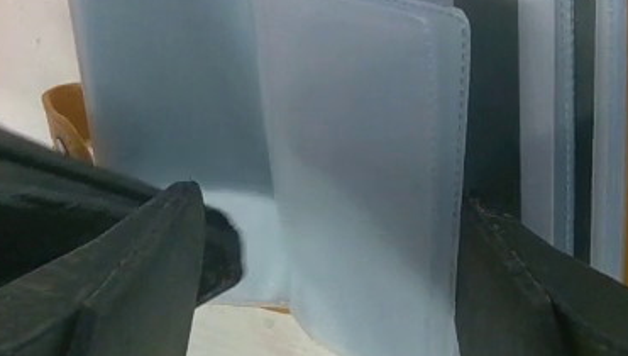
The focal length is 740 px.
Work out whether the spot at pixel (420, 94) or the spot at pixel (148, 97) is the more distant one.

The spot at pixel (148, 97)

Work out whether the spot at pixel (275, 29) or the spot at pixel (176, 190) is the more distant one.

The spot at pixel (275, 29)

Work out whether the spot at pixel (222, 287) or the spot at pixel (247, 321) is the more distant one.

The spot at pixel (247, 321)

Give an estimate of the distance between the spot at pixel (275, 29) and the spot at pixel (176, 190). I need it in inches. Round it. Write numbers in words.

Two inches

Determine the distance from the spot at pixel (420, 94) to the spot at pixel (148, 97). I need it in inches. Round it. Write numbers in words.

Three inches

